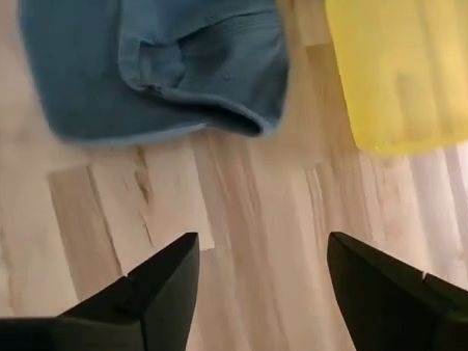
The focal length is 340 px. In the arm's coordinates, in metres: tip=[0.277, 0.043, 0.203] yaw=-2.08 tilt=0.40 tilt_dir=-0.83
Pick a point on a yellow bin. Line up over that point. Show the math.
Yellow bin: pixel (451, 62)
Where the gripper would land: (219, 212)
Gap right in the image ≈ 0.257 m
Gap up in the image ≈ 0.163 m
Image right, in the arm's axes = (cos(yaw), sin(yaw)) = (cos(-2.08), sin(-2.08)) = (-0.487, -0.873)
Image up, in the arm's axes = (-sin(yaw), cos(yaw)) = (0.873, -0.487)
Move = gap right * image right + gap up * image up = 0.257 * (-0.487, -0.873) + 0.163 * (0.873, -0.487) = (0.017, -0.304) m
Target = tip + move = (0.277, 0.043) + (0.017, -0.304) = (0.294, -0.261) m
Distance to move = sqrt(0.017^2 + (-0.304)^2) = 0.304 m
Lined up already (within 0.02 m)? 0.304 >= 0.02, so no
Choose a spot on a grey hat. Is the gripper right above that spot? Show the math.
Grey hat: pixel (156, 69)
Where the gripper would land: (219, 212)
Gap right in the image ≈ -0.060 m
Gap up in the image ≈ 0.132 m
Image right, in the arm's axes = (cos(yaw), sin(yaw)) = (cos(-2.08), sin(-2.08)) = (-0.487, -0.873)
Image up, in the arm's axes = (-sin(yaw), cos(yaw)) = (0.873, -0.487)
Move = gap right * image right + gap up * image up = -0.060 * (-0.487, -0.873) + 0.132 * (0.873, -0.487) = (0.144, -0.012) m
Target = tip + move = (0.277, 0.043) + (0.144, -0.012) = (0.421, 0.031) m
Distance to move = sqrt(0.144^2 + (-0.012)^2) = 0.144 m
Lined up (within 0.02 m)? 0.144 >= 0.02, so no
